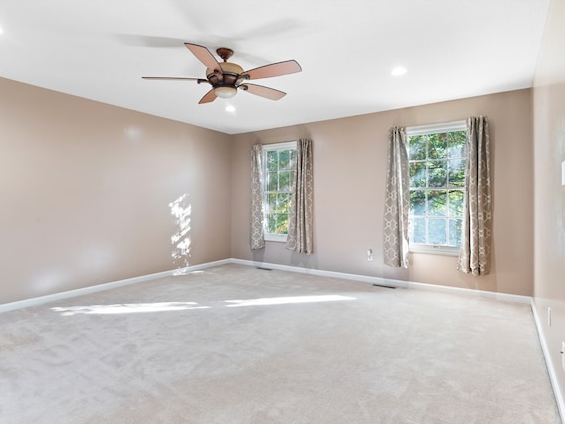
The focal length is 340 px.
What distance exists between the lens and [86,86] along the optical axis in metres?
3.90

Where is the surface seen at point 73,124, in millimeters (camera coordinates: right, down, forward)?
(-2628, -1099, 4232)

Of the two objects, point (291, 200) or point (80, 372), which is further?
point (291, 200)

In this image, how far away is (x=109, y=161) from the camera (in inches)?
183

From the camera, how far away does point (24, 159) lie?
3.79m

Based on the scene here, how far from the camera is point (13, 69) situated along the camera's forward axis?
3395mm

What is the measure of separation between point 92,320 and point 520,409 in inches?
139

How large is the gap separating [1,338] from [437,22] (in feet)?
14.5

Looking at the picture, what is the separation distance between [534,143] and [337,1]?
276 cm

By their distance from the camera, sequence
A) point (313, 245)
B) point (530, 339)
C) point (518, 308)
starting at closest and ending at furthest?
point (530, 339), point (518, 308), point (313, 245)

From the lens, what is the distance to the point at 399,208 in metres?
4.88

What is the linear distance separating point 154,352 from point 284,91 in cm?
311

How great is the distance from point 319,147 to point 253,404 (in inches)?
170

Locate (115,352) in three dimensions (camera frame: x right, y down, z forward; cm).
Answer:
(-131, 110, 266)

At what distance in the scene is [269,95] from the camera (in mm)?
3390

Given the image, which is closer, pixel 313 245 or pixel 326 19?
pixel 326 19

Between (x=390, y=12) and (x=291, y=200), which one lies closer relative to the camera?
(x=390, y=12)

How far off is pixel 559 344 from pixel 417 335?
111 centimetres

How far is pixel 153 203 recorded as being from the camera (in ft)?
17.3

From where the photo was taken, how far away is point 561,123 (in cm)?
210

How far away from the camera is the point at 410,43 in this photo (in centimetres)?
295

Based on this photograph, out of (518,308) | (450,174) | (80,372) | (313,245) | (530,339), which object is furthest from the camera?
(313,245)

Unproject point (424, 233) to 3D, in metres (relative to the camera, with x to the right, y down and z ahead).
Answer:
(1.98, 0.30, 4.89)
